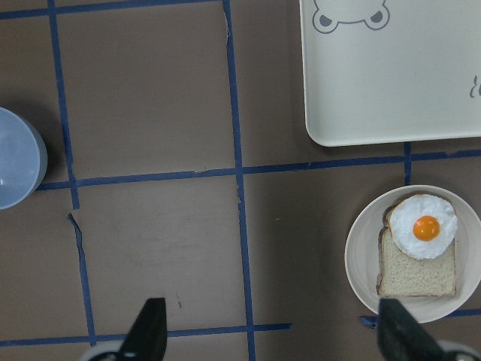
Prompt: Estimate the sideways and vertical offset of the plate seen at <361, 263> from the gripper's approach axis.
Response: It's 16.2 cm to the right and 9.9 cm down.

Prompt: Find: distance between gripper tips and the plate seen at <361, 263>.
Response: The gap is 39.0 cm.

